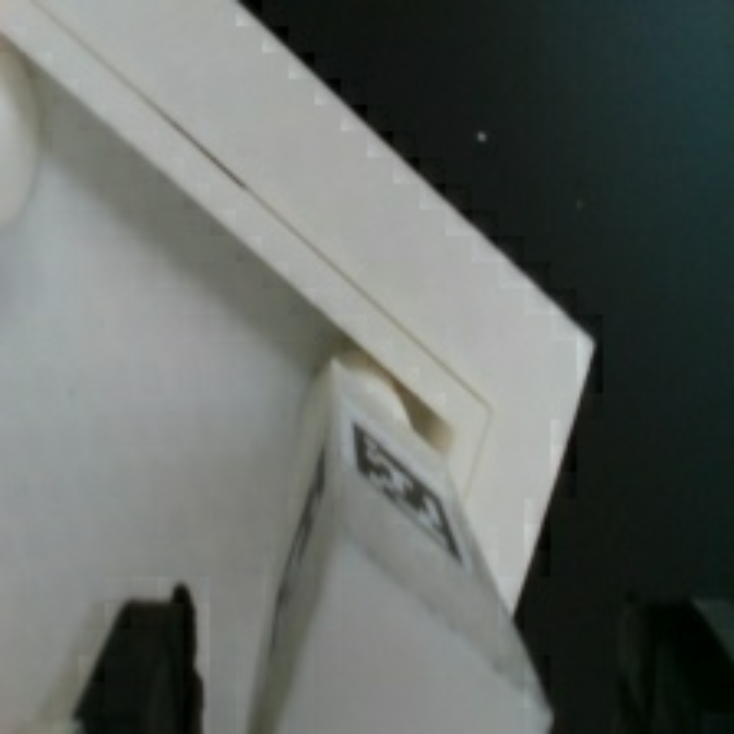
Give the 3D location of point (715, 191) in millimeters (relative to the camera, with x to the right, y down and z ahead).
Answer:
(108, -30, 164)

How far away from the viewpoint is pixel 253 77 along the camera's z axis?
12.1 centimetres

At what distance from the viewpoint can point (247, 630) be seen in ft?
0.518

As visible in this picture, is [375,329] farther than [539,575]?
No

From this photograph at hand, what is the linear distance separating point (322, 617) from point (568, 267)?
0.410 ft

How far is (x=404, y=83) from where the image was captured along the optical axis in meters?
0.152

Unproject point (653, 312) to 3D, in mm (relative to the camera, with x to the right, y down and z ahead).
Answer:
(89, -9, 165)

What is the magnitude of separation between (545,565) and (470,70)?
91 millimetres

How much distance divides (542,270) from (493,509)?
5.0 centimetres

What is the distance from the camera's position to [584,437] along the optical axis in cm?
16.6

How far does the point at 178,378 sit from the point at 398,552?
0.101m

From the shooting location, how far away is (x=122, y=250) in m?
0.145

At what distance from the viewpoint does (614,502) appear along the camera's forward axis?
0.556 ft

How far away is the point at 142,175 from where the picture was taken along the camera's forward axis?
0.473 ft

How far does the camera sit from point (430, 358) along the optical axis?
0.426 ft

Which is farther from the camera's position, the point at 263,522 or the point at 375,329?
the point at 263,522

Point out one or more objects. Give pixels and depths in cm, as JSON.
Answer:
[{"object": "leg", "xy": [401, 542], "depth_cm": 7.2}]

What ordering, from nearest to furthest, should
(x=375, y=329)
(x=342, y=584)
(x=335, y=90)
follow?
1. (x=342, y=584)
2. (x=375, y=329)
3. (x=335, y=90)
